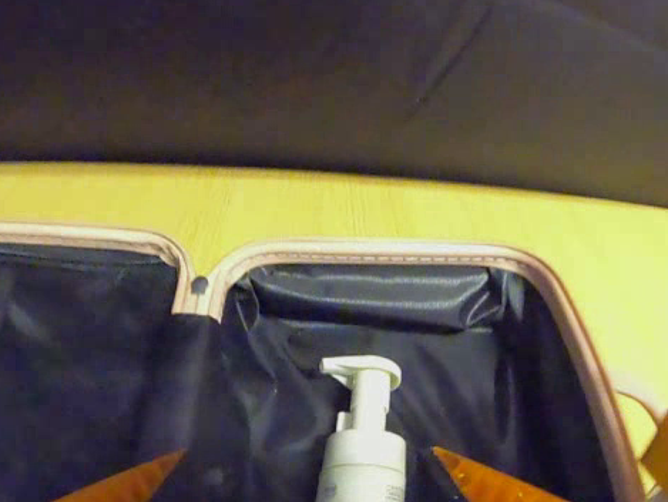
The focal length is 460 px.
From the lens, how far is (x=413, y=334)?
31.7cm

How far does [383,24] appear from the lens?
0.943 ft

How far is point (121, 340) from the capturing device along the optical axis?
0.793ft

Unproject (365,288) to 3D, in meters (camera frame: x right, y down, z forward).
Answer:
(0.021, 0.028, 0.305)

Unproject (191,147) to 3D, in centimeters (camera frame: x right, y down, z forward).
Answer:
(-13.5, -11.2, 41.6)

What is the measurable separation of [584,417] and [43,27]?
1.525 feet

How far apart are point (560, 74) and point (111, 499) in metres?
0.41

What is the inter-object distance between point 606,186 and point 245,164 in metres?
0.41

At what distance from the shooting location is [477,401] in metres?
0.28

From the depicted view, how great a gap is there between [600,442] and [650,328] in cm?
22.4

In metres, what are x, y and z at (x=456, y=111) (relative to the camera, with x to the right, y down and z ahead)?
(0.106, -0.136, 0.372)

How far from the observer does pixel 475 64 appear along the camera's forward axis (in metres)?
0.32

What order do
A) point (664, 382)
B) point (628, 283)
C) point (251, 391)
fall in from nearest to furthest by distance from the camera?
point (251, 391) → point (664, 382) → point (628, 283)

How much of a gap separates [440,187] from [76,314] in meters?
0.38

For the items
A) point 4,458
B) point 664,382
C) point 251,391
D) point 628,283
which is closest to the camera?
point 4,458

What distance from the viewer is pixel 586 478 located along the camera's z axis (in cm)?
19.8

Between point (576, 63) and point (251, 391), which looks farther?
point (576, 63)

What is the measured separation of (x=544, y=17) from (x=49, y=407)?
433 millimetres

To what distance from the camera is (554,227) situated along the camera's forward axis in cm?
46.0

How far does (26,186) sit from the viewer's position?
40.9 centimetres

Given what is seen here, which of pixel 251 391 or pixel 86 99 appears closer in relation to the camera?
pixel 251 391

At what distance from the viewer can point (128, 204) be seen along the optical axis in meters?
0.41

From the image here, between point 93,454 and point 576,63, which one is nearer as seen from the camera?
point 93,454
